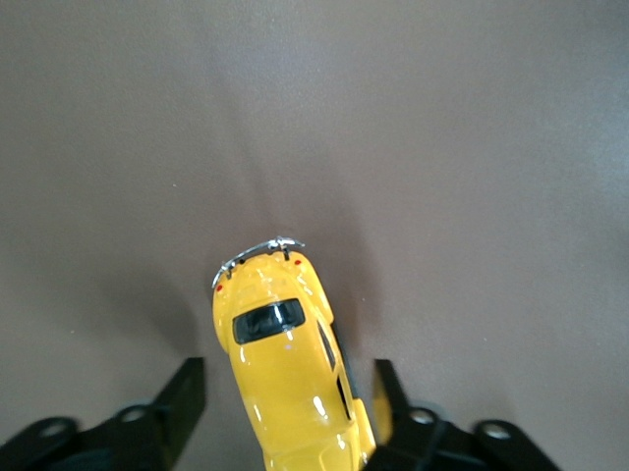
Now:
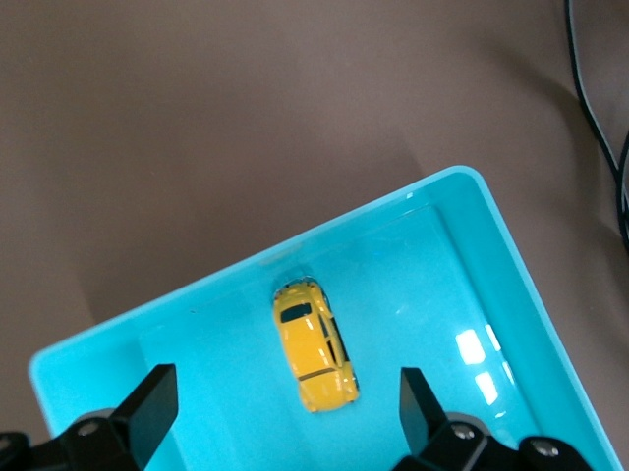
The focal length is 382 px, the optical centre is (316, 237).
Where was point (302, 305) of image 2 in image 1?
moved
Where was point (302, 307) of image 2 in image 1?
moved
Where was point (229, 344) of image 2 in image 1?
out of view
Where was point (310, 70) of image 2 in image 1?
[365, 274]
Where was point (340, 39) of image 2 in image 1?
[430, 224]
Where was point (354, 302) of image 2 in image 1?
out of view
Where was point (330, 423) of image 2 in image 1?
out of view
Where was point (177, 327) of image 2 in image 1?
out of view
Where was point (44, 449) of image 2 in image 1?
on the gripper
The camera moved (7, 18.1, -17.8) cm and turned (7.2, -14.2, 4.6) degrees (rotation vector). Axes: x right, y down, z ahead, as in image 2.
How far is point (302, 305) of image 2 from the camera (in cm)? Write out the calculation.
In image 1: it moved, so can't triangulate
Estimated depth ≈ 30.2 cm
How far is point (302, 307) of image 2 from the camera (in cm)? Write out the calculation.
In image 1: it moved, so can't triangulate
Estimated depth ≈ 30.1 cm
